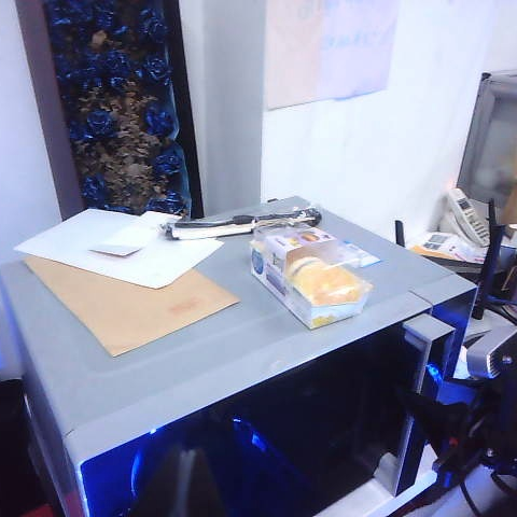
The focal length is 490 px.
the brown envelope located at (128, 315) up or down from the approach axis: down
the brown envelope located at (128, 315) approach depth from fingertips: 12.8in
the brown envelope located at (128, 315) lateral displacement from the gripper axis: left 3.8in
